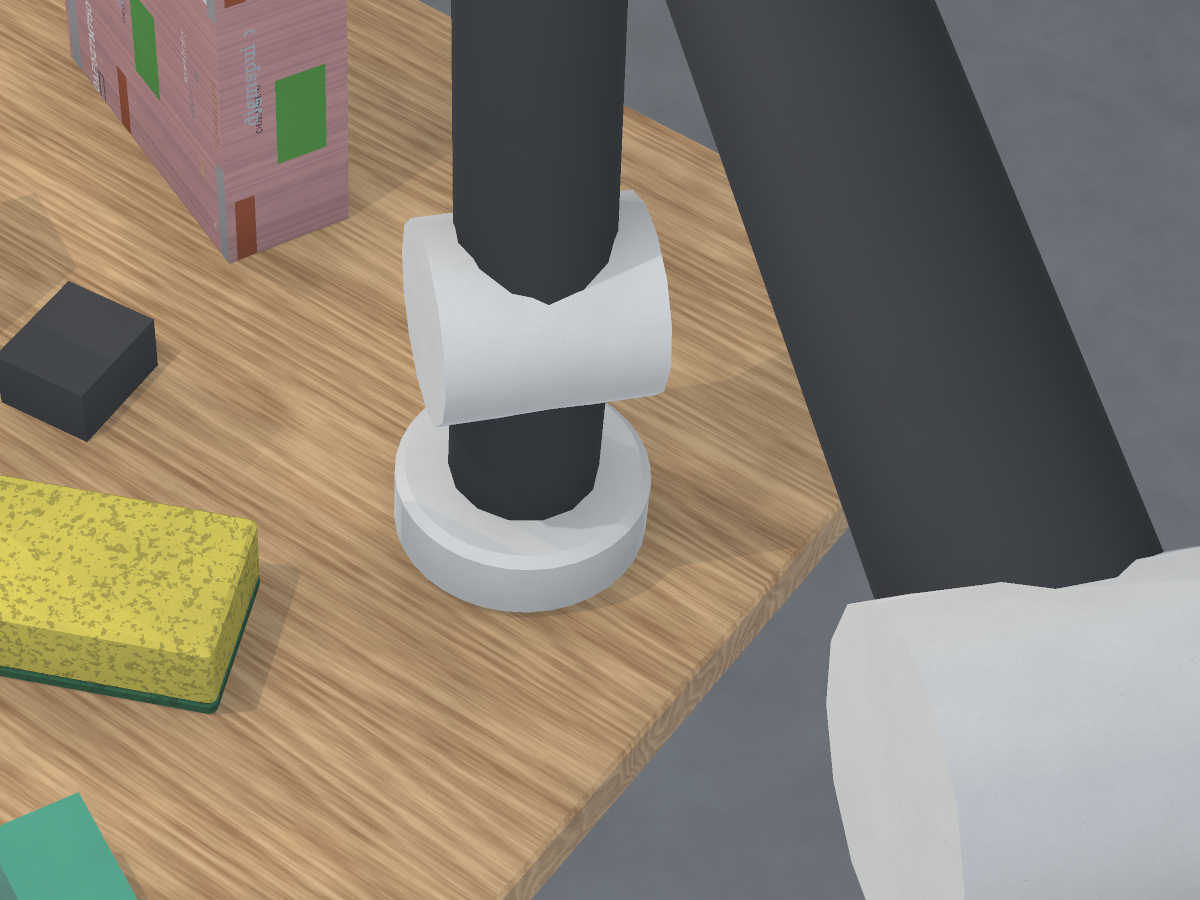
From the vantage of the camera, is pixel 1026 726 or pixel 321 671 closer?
pixel 1026 726

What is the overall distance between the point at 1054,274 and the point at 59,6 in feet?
3.80

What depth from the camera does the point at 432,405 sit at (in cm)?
99.2

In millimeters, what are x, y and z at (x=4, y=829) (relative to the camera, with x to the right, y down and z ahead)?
(-211, 134, 928)

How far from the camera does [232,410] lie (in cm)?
111.7

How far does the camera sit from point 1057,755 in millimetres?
501

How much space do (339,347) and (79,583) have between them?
19.3 centimetres

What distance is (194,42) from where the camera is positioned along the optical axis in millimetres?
1102

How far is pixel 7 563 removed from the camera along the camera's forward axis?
1.00 metres

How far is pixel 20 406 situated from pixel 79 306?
4.9 cm

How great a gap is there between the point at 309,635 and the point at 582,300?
0.615 feet

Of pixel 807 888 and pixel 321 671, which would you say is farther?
pixel 807 888

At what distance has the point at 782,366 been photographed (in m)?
1.16

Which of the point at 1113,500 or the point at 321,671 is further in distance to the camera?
the point at 321,671

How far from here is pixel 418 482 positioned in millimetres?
1051

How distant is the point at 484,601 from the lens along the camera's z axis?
3.437ft

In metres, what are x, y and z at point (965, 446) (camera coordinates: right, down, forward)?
(0.076, -0.001, 0.547)
